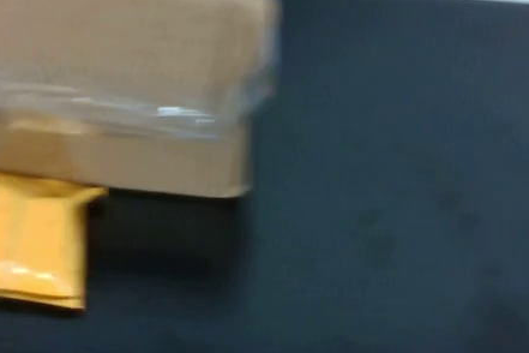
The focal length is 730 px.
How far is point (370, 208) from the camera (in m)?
0.472
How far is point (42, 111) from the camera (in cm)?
36.6
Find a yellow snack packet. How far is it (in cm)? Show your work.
Pixel: (28, 244)
Opposite edges: (18, 299), (38, 179)
Size in pixels = √((38 − 18)² + (299 − 179)²) = 122 px
Real size ≈ 7.8 cm
Distance from the camera = focal length × real size ÷ size in pixels = 730 × 7.8 ÷ 122 = 46.7 cm
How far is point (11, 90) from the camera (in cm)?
35.3
